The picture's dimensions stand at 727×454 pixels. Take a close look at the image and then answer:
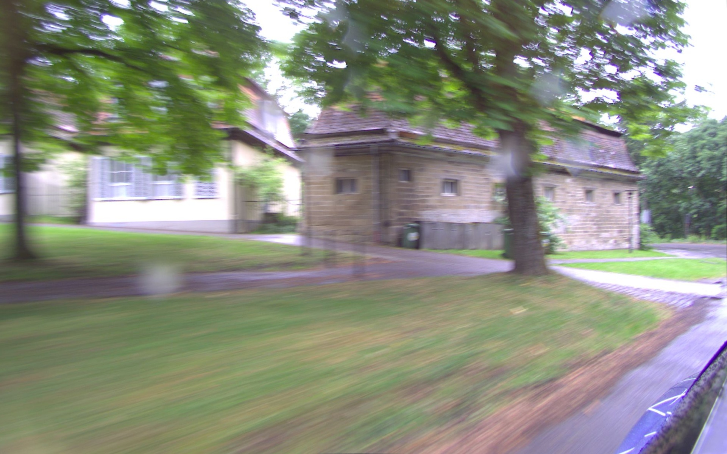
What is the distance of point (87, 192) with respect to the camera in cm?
1720

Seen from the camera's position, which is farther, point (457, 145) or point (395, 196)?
point (457, 145)

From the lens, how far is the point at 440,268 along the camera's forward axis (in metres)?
9.71

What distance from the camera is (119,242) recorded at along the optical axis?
10685 mm

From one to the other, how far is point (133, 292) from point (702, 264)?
20.5m

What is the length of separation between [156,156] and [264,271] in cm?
689

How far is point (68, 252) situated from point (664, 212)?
65.4 meters

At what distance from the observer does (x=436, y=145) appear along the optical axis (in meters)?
15.1

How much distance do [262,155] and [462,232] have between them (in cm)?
1039

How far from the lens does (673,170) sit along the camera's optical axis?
42.0 m

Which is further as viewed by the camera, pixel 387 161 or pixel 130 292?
pixel 387 161

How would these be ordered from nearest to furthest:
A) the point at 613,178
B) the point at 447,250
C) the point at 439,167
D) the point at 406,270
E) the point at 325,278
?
the point at 325,278 < the point at 406,270 < the point at 447,250 < the point at 439,167 < the point at 613,178

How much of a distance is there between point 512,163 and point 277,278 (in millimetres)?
5338

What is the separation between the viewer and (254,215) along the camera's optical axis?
58.6ft

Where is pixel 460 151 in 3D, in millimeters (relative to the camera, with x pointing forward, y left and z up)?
(15674, -4246, 2876)

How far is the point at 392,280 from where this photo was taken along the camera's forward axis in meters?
7.17

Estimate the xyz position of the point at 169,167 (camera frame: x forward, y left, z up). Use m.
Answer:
(12.21, 6.16, 1.72)

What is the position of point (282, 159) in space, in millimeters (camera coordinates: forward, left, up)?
(21682, 4405, 3528)

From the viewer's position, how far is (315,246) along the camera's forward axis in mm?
12241

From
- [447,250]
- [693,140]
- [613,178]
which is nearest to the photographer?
[447,250]

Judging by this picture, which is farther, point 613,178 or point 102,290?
point 613,178

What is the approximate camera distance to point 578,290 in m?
6.81

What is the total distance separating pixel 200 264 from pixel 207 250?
182 centimetres
